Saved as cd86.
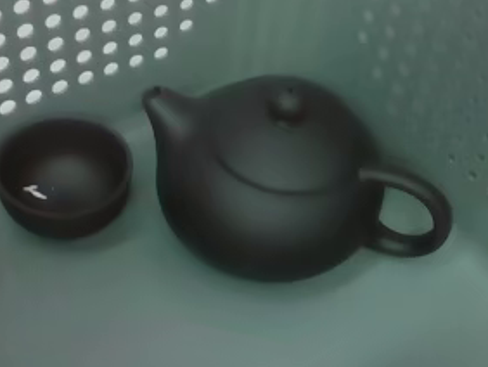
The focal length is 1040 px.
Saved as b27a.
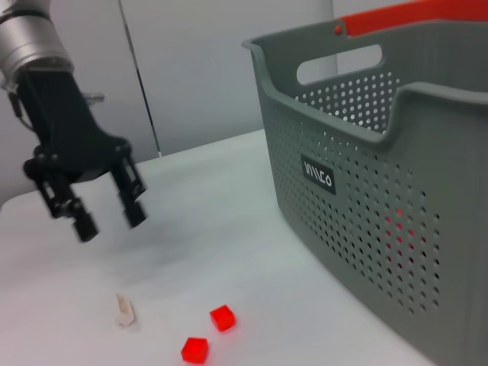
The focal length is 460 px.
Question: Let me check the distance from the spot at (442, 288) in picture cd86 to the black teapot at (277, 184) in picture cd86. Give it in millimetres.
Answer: From the spot at (442, 288) in picture cd86 to the black teapot at (277, 184) in picture cd86 it is 79 millimetres.

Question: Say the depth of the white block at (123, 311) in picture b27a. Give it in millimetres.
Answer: In camera coordinates, the white block at (123, 311) in picture b27a has a depth of 429 millimetres.

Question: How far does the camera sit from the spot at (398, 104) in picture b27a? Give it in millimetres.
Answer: Measured from the camera, the spot at (398, 104) in picture b27a is 246 millimetres away.

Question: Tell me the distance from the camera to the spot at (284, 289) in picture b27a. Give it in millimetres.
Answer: The depth at the spot at (284, 289) in picture b27a is 419 millimetres.

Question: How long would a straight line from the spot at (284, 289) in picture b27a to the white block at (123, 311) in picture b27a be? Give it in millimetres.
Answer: Going straight from the spot at (284, 289) in picture b27a to the white block at (123, 311) in picture b27a covers 149 millimetres.

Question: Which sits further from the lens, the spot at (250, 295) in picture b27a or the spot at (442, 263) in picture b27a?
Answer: Between the spot at (442, 263) in picture b27a and the spot at (250, 295) in picture b27a, the object deeper in the scene is the spot at (250, 295) in picture b27a.

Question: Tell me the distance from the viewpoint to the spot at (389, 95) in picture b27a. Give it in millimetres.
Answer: The camera's distance to the spot at (389, 95) in picture b27a comes out to 572 millimetres.

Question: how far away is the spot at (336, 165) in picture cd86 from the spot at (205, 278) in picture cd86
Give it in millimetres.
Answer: The spot at (205, 278) in picture cd86 and the spot at (336, 165) in picture cd86 sit about 62 millimetres from each other.

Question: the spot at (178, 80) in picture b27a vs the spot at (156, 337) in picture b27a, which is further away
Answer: Out of the spot at (178, 80) in picture b27a and the spot at (156, 337) in picture b27a, the one further from the camera is the spot at (178, 80) in picture b27a.

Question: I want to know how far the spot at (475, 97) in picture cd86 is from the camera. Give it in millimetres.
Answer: The spot at (475, 97) in picture cd86 lies at roughly 346 millimetres from the camera.

